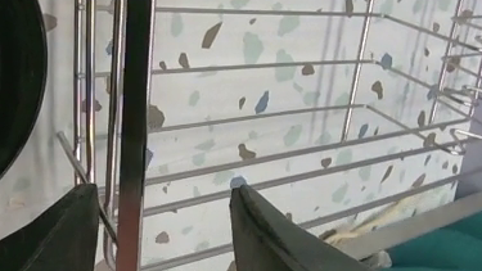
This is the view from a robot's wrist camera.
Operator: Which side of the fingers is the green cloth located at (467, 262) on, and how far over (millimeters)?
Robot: 278 mm to the right
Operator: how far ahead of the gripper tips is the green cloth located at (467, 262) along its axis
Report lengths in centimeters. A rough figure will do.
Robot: 12 cm
